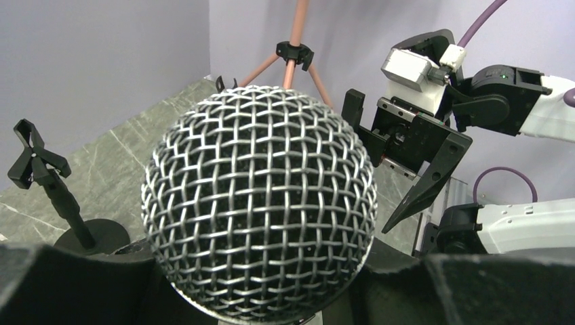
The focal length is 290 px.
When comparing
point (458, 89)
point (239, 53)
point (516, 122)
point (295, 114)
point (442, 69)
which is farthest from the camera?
point (239, 53)

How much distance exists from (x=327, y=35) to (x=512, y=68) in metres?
0.425

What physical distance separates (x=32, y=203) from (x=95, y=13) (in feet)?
1.192

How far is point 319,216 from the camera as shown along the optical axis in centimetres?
6.0

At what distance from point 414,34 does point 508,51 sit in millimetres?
174

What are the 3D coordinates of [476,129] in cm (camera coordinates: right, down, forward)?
(43.2, -7.9, 66.1)

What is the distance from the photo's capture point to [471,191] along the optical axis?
28.86 inches

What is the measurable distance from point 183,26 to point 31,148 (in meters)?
0.536

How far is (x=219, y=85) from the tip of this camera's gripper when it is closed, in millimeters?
791

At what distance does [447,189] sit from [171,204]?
785 mm

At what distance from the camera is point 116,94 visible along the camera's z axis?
2.148 feet

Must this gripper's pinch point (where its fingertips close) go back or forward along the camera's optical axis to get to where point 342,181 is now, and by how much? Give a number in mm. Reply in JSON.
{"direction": "back", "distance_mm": 85}

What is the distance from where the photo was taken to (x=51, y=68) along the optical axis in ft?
1.688

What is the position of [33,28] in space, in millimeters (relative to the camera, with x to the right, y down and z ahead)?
(-408, -220, 467)

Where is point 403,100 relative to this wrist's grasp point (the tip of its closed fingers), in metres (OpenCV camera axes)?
(0.136, -0.088, 0.175)

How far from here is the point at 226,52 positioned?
0.846 m

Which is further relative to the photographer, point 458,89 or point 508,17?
point 508,17

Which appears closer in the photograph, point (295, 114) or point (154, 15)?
point (295, 114)

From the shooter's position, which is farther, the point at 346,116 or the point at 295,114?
the point at 346,116

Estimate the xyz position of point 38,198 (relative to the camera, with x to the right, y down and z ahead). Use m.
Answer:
(-0.448, 0.062, 0.522)

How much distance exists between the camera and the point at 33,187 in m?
0.535

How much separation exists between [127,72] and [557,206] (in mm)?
813

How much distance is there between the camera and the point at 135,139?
0.662 meters

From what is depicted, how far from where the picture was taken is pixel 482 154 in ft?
2.253

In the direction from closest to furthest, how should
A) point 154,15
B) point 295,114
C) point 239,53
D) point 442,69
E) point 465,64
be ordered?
point 295,114
point 442,69
point 465,64
point 154,15
point 239,53

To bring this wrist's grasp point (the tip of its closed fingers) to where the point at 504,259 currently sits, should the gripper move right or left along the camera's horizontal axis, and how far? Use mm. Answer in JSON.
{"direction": "right", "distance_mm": 32}

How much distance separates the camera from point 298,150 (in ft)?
0.202
